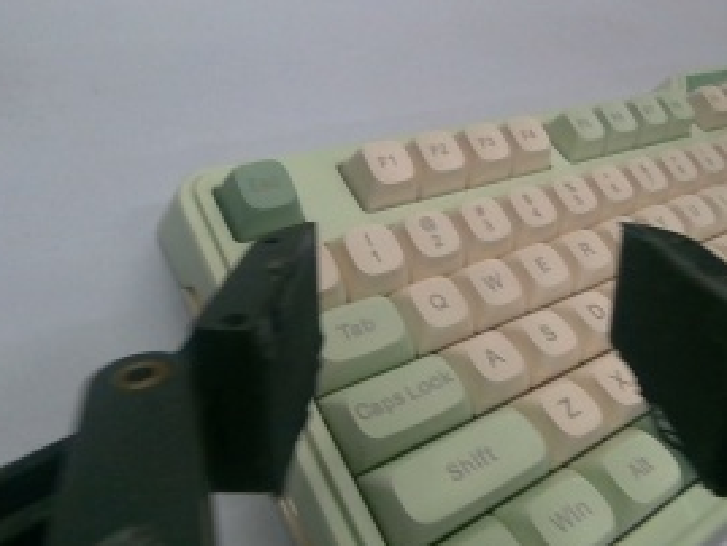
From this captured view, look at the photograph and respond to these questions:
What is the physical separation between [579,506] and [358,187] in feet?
0.33

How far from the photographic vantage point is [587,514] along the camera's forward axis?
12.1 cm

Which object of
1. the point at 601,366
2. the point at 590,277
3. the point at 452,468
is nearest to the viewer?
the point at 452,468

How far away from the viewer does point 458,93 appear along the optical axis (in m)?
0.28

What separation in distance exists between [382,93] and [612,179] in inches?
4.54

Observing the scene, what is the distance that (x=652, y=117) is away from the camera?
0.22 metres

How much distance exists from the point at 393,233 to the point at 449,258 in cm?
1.7

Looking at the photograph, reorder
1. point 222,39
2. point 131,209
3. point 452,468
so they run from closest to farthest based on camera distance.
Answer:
point 452,468 → point 131,209 → point 222,39

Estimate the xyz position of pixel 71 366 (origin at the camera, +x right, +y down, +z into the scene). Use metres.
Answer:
(-0.073, 0.023, 0.154)

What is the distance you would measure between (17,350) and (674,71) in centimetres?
37.0

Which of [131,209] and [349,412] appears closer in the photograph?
[349,412]

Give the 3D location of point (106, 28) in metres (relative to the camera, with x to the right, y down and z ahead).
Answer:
(-0.107, -0.103, 0.252)

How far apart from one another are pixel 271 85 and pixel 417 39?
95mm

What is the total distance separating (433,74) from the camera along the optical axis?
11.16 inches

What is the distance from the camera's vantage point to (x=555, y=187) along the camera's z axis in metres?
0.18

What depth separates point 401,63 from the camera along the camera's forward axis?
283 mm

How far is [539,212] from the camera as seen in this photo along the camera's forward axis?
0.17 metres

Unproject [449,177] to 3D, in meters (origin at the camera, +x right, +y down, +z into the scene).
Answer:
(0.027, -0.029, 0.176)

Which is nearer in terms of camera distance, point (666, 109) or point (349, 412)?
point (349, 412)

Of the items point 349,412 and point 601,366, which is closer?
point 349,412

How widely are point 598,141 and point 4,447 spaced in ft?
0.65

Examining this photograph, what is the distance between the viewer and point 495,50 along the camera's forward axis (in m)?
0.31

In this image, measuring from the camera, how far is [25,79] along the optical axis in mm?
221
